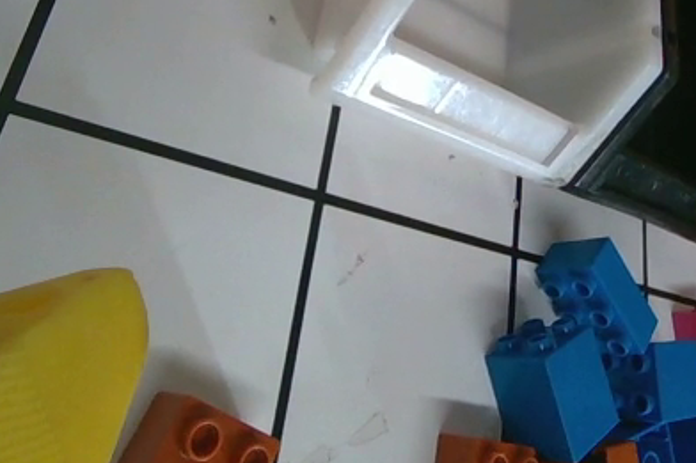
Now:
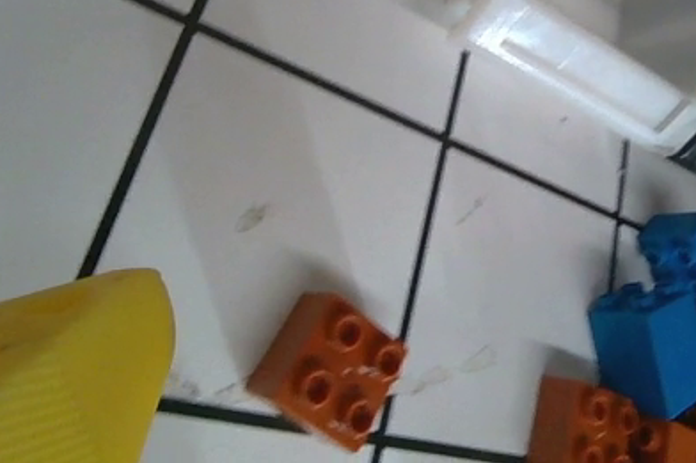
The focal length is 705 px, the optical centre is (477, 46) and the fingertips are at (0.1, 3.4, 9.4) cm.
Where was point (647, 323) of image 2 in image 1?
[544, 368]
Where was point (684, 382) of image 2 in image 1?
[587, 422]
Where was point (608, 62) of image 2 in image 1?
[488, 101]
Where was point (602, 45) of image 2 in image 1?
[481, 83]
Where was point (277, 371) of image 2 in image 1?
out of view
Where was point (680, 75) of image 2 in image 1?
[566, 105]
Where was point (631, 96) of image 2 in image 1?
[515, 133]
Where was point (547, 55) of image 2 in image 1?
[421, 101]
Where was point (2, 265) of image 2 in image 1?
out of view
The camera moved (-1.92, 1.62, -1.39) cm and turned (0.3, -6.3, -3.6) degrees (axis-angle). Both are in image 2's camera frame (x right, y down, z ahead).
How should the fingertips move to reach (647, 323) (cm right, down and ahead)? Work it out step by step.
Match in image 1: (544, 368)
Lens distortion: small
Without the rotation = (544, 368) rotated by (-0.3, 6.3, 3.6) degrees = (603, 383)
Disparity in y = 383 - 323 = 60 px
Pixels from centre = 383 - 46 = 337 px
Depth = (focal length × move down - pixels from centre × move ahead) / disparity = (705 × 1.62 - 337 × (-1.39)) / 60 = (1142.1 - (-468.43)) / 60 = 1610.53 / 60 = 26.8 cm
Right of the camera = (x - centre x) × depth / focal length = (647 - 477) × 26.8 / 705 = 6.5 cm
Down from the camera = (y - centre y) × depth / focal length = (323 - 46) × 26.8 / 705 = 10.5 cm
From the fingertips = (right, down, depth) - fingertips = (6.5, 10.5, 26.8) - (0.1, 3.4, 9.4) = (6.4, 7.1, 17.4) cm
Between the fingers? no
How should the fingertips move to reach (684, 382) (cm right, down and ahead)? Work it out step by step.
Match in image 1: (587, 422)
Lens distortion: small
Without the rotation = (587, 422) rotated by (-0.3, 6.3, 3.6) degrees = (644, 444)
Disparity in y = 444 - 382 = 62 px
Pixels from centre = 444 - 46 = 398 px
Depth = (focal length × move down - pixels from centre × move ahead) / disparity = (705 × 1.62 - 398 × (-1.39)) / 62 = (1142.1 - (-553.22)) / 62 = 1695.32 / 62 = 27.3 cm
Right of the camera = (x - centre x) × depth / focal length = (684 - 477) × 27.3 / 705 = 8.0 cm
Down from the camera = (y - centre y) × depth / focal length = (382 - 46) × 27.3 / 705 = 13.0 cm
From the fingertips = (right, down, depth) - fingertips = (8.0, 13.0, 27.3) - (0.1, 3.4, 9.4) = (7.9, 9.6, 17.9) cm
Between the fingers? no
